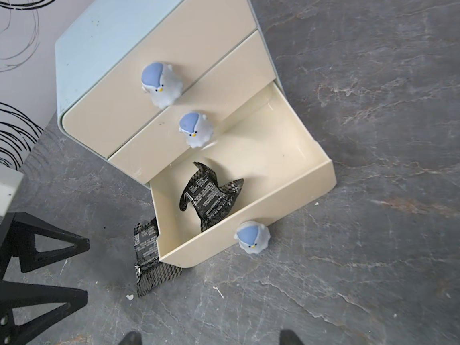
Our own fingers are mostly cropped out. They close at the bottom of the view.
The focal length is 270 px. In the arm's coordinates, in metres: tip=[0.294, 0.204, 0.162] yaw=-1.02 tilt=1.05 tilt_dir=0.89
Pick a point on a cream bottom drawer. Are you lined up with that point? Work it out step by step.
Cream bottom drawer: at (264, 150)
Spot straight below the gripper: (307, 341)
Offset right in the picture: about -0.018 m
Offset up in the picture: about 0.174 m
Picture right, in the arm's axes = (cos(yaw), sin(yaw)) = (cos(-1.02), sin(-1.02)) = (0.523, -0.852)
Picture up, in the arm's axes = (-sin(yaw), cos(yaw)) = (0.852, 0.523)
Move = offset right * picture right + offset up * picture up = -0.018 * (0.523, -0.852) + 0.174 * (0.852, 0.523) = (0.139, 0.106) m
Goal = tip + move = (0.294, 0.204) + (0.139, 0.106) = (0.433, 0.310) m
Distance to move = sqrt(0.139^2 + 0.106^2) = 0.175 m
Lined up (within 0.02 m)? 0.175 >= 0.02, so no
